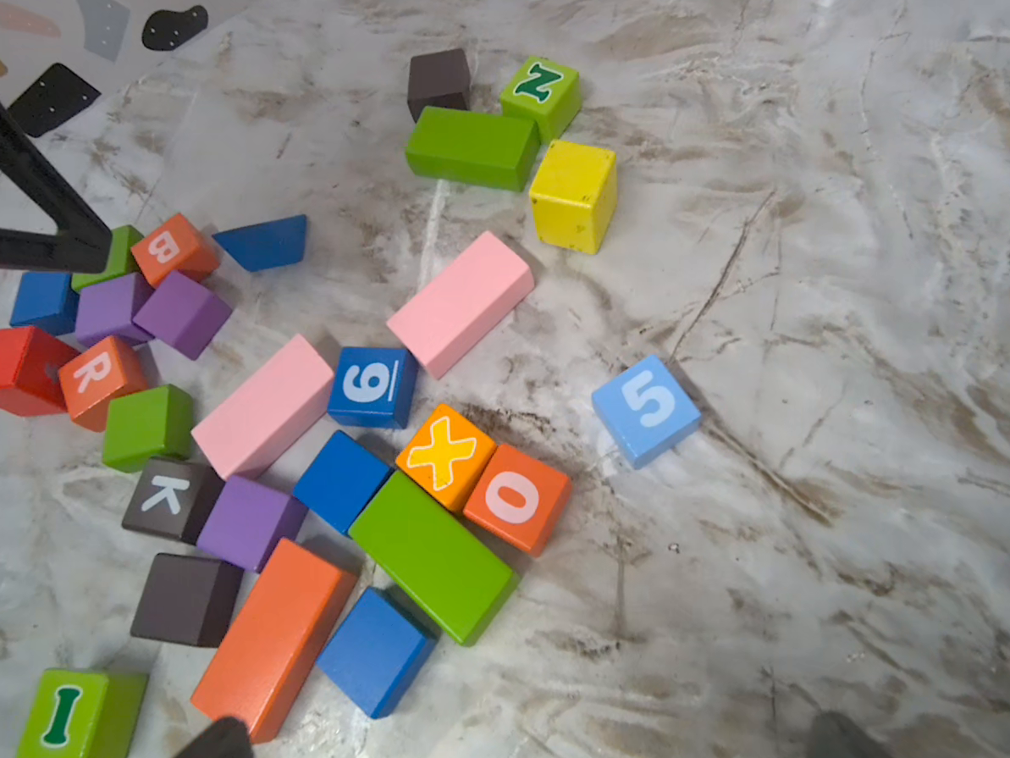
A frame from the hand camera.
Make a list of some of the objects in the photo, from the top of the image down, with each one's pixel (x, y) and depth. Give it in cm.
1. green block: [544, 92], 26.9 cm
2. green block: [488, 150], 26.8 cm
3. yellow block: [573, 190], 23.3 cm
4. orange block: [177, 245], 27.9 cm
5. blue block: [259, 246], 26.9 cm
6. purple cube: [182, 312], 26.3 cm
7. pink rectangular block: [445, 320], 23.8 cm
8. orange block: [110, 369], 25.8 cm
9. blue block: [372, 387], 23.2 cm
10. pink rectangular block: [287, 395], 23.7 cm
11. blue block: [645, 410], 21.0 cm
12. green block: [142, 426], 24.4 cm
13. blue block: [344, 478], 22.0 cm
14. orange block: [518, 498], 20.6 cm
15. purple cube: [248, 518], 22.0 cm
16. green block: [460, 583], 19.8 cm
17. blue block: [376, 653], 19.4 cm
18. orange block: [258, 670], 19.9 cm

